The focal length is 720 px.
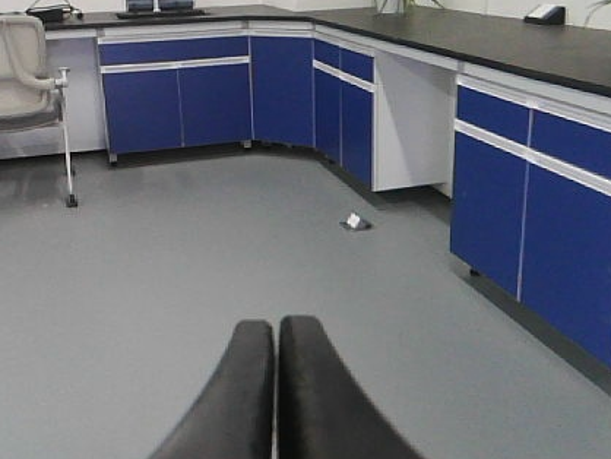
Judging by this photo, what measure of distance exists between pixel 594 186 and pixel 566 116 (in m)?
0.187

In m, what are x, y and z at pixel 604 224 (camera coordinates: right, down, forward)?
(0.691, -0.014, 1.714)

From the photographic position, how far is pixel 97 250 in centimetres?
270.7

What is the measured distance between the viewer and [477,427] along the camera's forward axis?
1.700m

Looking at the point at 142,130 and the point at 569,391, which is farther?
the point at 142,130

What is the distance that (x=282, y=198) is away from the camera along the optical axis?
3.208 m

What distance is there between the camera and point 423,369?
192.7 centimetres

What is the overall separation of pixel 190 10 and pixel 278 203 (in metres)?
1.429

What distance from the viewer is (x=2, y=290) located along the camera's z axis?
7.857ft

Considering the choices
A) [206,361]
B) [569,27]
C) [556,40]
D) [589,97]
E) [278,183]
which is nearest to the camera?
[589,97]

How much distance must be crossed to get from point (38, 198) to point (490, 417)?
7.805 feet

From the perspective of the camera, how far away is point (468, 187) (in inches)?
88.01

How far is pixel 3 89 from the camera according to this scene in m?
2.911

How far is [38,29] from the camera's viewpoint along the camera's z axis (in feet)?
9.412

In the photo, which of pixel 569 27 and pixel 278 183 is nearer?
pixel 569 27

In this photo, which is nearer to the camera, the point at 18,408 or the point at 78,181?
the point at 18,408

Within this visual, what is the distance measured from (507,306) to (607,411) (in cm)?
51.7

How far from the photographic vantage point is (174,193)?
3328 millimetres

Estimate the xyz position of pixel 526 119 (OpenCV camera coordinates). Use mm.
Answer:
(582, -292, 1917)

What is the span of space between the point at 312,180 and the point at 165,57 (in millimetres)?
1014

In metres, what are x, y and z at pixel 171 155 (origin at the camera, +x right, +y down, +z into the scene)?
(-0.737, -0.407, 3.933)

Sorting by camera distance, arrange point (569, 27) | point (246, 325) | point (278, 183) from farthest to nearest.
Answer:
point (278, 183)
point (569, 27)
point (246, 325)

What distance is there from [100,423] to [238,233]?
123.3 centimetres
